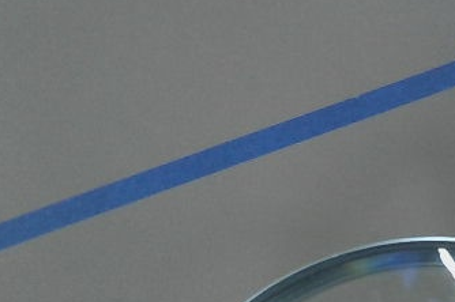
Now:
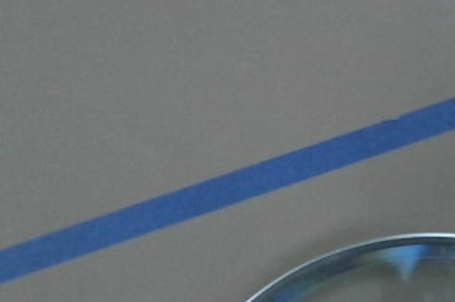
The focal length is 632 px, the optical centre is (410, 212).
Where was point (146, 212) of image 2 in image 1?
[156, 177]
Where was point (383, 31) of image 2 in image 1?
[345, 28]
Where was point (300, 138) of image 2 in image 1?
[280, 114]
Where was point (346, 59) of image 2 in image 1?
[316, 50]
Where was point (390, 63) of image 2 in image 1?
[351, 53]
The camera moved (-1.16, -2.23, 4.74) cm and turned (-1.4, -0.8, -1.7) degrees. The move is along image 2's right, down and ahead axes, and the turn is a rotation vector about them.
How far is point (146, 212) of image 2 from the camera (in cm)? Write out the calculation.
Same point in image 1: (156, 177)
Lens distortion: small
Without the rotation = (156, 177) rotated by (1.4, 0.8, 1.7) degrees = (167, 154)
Disparity in y = 154 - 212 = -58 px
Pixels from centre = 154 - 212 = -58 px
Depth = (focal length · move down - pixels from centre · move ahead) / disparity = (632 · (-2.23) - (-58) · 4.74) / (-58) = (-1409.36 - (-274.92)) / (-58) = -1134.44 / (-58) = 19.6 cm
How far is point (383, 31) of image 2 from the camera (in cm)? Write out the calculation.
Same point in image 1: (345, 28)
Lens distortion: small
Without the rotation = (345, 28) rotated by (1.4, 0.8, 1.7) degrees = (359, 10)
Disparity in x = 359 - 383 = -24 px
Pixels from centre = 359 - 410 = -51 px
Depth = (focal length · move right - pixels from centre · move ahead) / disparity = (632 · (-1.16) - (-51) · 4.74) / (-24) = (-733.12 - (-241.74)) / (-24) = -491.38 / (-24) = 20.5 cm
